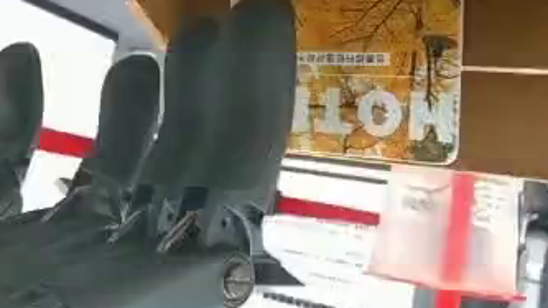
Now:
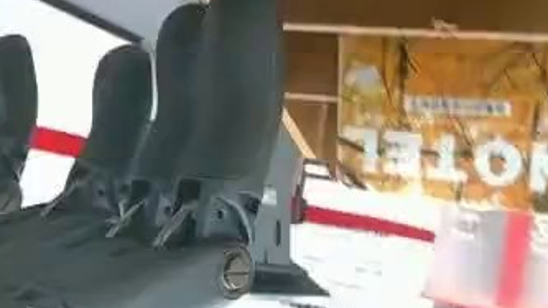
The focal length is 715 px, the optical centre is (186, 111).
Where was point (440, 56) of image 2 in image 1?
[324, 9]
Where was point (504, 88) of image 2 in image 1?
[383, 38]
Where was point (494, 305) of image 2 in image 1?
[438, 279]
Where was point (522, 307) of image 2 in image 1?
[465, 279]
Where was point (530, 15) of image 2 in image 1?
out of view
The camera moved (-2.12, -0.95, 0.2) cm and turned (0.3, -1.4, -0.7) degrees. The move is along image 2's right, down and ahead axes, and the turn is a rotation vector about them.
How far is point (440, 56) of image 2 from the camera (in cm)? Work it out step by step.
Match in image 1: (324, 9)
Lens distortion: small
With the camera's turn undone = (324, 9) rotated by (-0.3, 1.4, 0.7) degrees = (343, 14)
Disparity in x = 343 − 440 = -97 px
Pixels from centre = 343 − 186 = 157 px
Depth = (focal length × move right − pixels from centre × move ahead) ÷ disparity = (715 × (-2.12) − 157 × 0.2) ÷ (-97) = (-1515.8 − 31.4) ÷ (-97) = -1547.2 ÷ (-97) = 16.0 cm
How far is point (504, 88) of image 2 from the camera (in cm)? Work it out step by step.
Match in image 1: (383, 38)
Lens distortion: small
With the camera's turn undone = (383, 38) rotated by (-0.3, 1.4, 0.7) degrees = (403, 44)
Disparity in x = 403 − 504 = -101 px
Pixels from centre = 403 − 186 = 217 px
Depth = (focal length × move right − pixels from centre × move ahead) ÷ disparity = (715 × (-2.12) − 217 × 0.2) ÷ (-101) = (-1515.8 − 43.4) ÷ (-101) = -1559.2 ÷ (-101) = 15.4 cm
